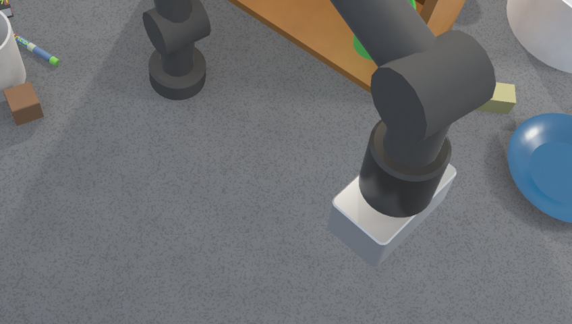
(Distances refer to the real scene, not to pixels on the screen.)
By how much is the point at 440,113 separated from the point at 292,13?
608 millimetres

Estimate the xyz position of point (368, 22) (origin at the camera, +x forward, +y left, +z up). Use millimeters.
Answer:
(496, -55, 92)

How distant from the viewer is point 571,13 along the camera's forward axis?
98.3 cm

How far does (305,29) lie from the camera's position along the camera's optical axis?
1.04m

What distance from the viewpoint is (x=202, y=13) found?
874 millimetres

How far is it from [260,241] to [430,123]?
1.501 feet

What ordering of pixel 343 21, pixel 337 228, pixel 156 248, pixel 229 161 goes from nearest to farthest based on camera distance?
1. pixel 337 228
2. pixel 156 248
3. pixel 229 161
4. pixel 343 21

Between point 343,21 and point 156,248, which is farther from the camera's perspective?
point 343,21

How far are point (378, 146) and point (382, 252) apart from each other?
9.5 cm

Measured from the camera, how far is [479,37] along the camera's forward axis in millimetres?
1084

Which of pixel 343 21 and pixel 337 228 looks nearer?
pixel 337 228

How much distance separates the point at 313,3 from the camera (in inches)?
41.80

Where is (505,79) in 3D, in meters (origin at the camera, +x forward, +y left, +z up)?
(1.054, -0.309, 0.115)

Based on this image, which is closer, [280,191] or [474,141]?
[280,191]

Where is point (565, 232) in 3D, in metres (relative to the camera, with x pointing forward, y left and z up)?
(0.951, -0.354, -0.089)

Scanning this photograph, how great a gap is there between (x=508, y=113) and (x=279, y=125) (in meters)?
0.32

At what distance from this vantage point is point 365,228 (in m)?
0.59

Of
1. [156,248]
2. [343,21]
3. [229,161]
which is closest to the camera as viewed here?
[156,248]

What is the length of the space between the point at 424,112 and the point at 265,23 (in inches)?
24.14

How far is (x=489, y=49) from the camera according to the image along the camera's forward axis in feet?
3.53

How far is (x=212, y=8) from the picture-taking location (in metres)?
1.05

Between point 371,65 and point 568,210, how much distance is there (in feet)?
1.04

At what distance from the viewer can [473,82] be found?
48.1cm
